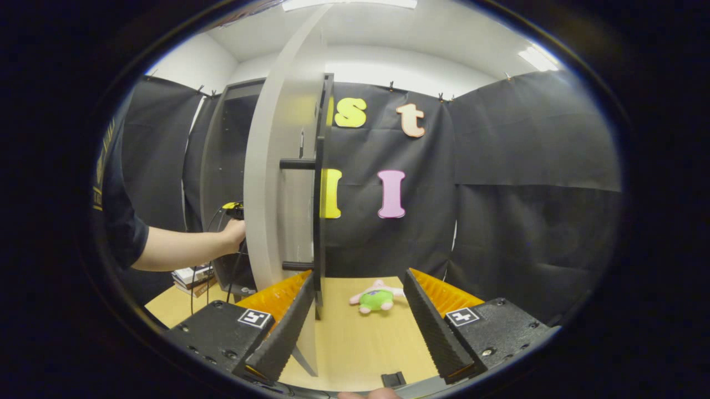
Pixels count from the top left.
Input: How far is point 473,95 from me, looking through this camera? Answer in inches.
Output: ~23.9in
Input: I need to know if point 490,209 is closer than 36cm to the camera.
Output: no
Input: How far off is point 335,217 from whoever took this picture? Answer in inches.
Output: ~32.3in
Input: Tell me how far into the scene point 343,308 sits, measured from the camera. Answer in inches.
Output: ~21.9in
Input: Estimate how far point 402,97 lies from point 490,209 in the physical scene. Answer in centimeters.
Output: ~80.7cm
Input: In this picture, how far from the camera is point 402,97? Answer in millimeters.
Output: ~796mm
